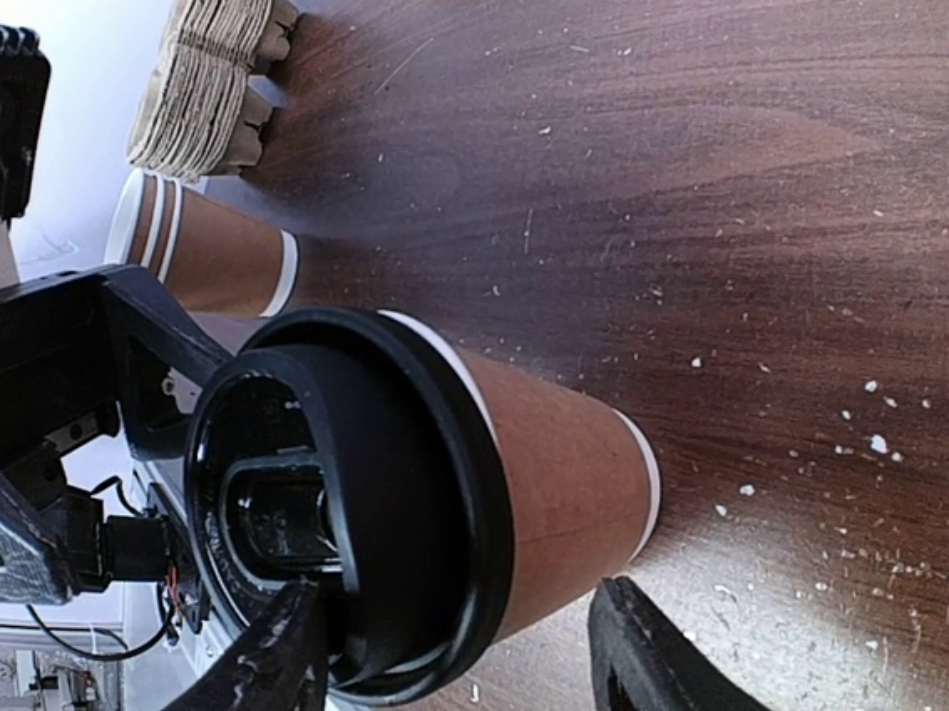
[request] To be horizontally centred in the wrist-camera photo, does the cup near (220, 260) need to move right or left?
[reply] right
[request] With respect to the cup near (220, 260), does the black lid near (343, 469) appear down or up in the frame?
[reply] down
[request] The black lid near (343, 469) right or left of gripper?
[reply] left
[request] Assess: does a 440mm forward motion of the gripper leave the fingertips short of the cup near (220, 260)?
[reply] no
